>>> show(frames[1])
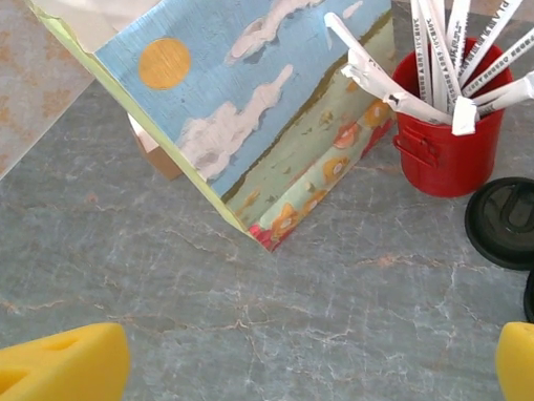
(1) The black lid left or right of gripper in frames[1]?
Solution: right
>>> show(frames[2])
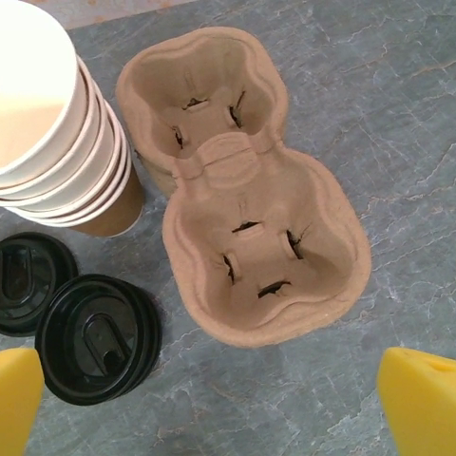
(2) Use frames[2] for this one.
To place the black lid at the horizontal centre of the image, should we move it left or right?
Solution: right
